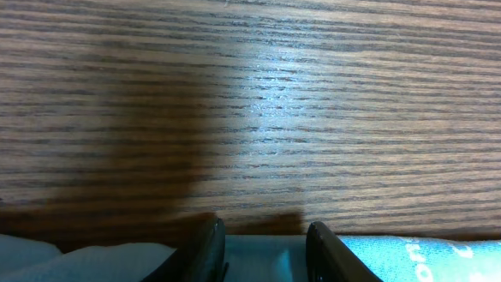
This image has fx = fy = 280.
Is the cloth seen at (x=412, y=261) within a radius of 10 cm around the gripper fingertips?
yes
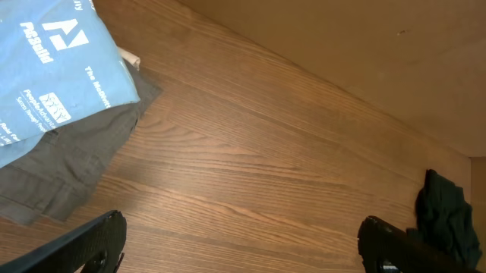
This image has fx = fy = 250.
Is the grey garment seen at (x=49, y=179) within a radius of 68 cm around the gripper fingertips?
yes
